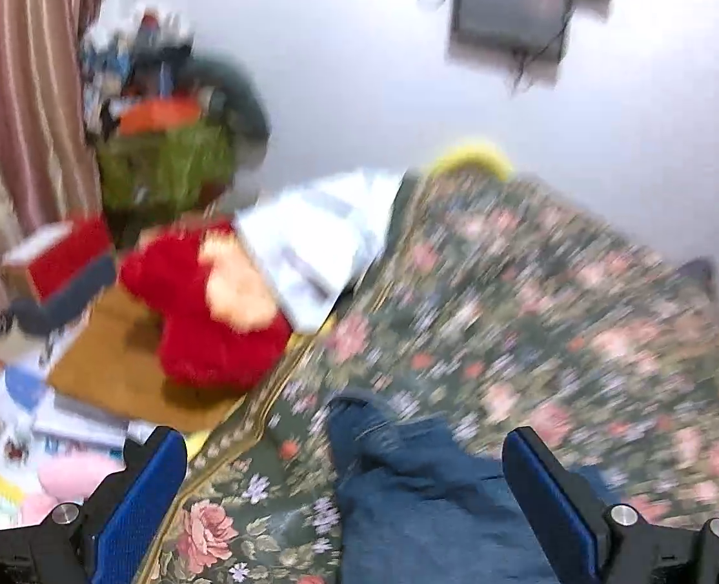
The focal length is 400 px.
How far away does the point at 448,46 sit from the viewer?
1238 mm

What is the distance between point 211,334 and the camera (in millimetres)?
438

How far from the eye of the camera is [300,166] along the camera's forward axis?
1.618 m

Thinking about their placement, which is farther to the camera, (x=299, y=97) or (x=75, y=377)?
(x=299, y=97)

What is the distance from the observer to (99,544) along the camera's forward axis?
0.055 m

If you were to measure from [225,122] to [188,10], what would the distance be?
58.7 centimetres

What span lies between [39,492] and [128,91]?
142.1cm

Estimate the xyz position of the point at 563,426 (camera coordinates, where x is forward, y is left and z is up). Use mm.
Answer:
(400, -240, -152)

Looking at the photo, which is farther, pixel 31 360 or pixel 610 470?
pixel 31 360

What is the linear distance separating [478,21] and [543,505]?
4.839 feet

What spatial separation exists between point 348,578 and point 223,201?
159.1 cm

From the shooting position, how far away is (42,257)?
2.224ft

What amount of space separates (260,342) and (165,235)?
0.713ft

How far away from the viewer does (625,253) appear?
70.5cm

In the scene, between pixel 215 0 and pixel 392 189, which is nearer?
pixel 392 189

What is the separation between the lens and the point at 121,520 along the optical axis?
6.4 cm

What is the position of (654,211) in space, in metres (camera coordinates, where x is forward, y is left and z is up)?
(1.343, -1.281, 0.375)

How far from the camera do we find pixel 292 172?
1.643m

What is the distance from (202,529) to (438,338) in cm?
33.5

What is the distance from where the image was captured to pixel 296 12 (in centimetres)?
125.4

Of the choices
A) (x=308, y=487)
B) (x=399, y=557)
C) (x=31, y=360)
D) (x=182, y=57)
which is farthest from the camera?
(x=182, y=57)

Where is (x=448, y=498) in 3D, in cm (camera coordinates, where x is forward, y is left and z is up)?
(24.0, -6.3, -14.1)

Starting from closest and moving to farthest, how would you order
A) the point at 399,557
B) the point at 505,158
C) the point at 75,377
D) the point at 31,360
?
1. the point at 399,557
2. the point at 75,377
3. the point at 31,360
4. the point at 505,158
